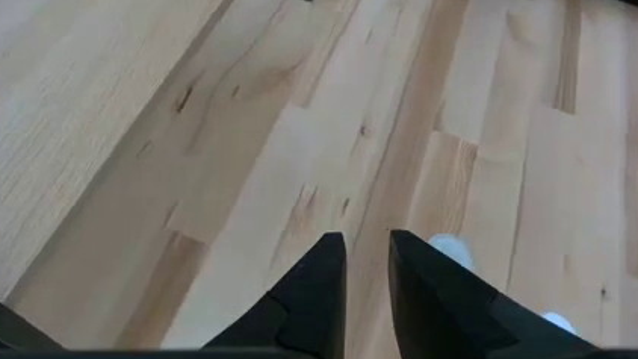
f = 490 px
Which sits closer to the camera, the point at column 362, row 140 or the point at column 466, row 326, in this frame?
The point at column 466, row 326.
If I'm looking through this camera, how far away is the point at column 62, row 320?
323mm.
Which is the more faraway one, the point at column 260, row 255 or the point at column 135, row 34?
The point at column 260, row 255.
